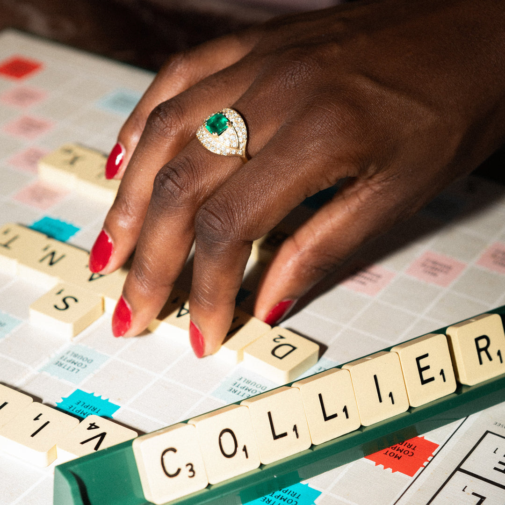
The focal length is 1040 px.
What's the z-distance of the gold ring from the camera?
Approximately 30.9 centimeters.
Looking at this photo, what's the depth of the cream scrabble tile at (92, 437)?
Approximately 28.0 centimeters.
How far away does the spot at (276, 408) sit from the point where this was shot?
Approximately 27.0 centimeters.
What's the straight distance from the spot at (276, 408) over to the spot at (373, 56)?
Approximately 11.9 centimeters.
